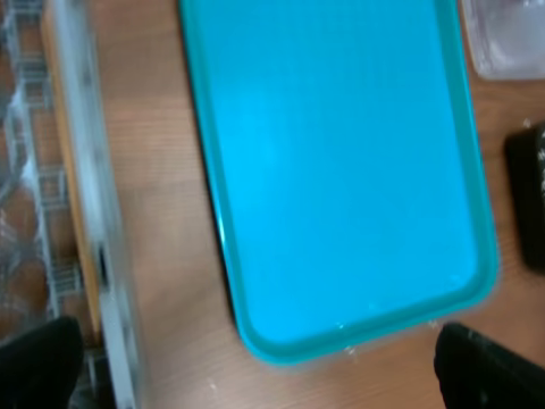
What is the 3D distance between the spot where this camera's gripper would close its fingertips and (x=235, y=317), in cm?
23.1

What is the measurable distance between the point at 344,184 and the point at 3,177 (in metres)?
0.29

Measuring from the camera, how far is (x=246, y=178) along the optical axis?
0.33m

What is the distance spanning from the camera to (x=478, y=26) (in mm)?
437

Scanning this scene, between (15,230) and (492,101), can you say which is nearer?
(15,230)

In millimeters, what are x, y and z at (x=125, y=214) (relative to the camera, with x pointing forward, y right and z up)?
(300, -121, -8)

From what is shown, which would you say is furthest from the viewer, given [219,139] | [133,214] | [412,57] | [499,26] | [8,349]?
[499,26]

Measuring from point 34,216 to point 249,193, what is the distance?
170mm

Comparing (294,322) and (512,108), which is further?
(512,108)

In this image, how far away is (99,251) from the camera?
0.655 feet

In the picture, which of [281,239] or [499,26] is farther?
[499,26]

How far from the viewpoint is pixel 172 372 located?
1.004 ft

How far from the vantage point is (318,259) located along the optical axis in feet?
1.16

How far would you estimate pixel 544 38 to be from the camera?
0.40 metres

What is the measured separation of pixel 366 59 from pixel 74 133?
0.30 m

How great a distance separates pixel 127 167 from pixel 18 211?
8.5cm

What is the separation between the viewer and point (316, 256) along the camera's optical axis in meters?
0.35

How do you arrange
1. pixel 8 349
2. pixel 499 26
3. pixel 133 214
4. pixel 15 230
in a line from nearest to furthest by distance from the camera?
pixel 8 349
pixel 15 230
pixel 133 214
pixel 499 26

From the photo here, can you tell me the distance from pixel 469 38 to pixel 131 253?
0.44 m

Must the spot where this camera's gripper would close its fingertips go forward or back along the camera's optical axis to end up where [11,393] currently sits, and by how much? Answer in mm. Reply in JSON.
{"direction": "back", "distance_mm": 27}

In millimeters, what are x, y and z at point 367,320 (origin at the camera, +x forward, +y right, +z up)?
(370, 94, -116)

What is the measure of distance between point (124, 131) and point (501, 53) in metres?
0.44

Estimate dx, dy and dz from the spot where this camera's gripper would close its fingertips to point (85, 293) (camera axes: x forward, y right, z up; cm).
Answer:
(17.5, -13.6, -3.3)

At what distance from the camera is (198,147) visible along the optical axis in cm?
32.3

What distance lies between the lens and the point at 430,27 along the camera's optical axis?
1.361ft

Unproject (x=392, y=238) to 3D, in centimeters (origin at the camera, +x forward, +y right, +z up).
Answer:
(38.5, 12.4, -3.5)

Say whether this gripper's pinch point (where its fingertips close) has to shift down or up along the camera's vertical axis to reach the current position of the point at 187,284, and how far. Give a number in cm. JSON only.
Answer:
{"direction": "down", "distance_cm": 3.5}
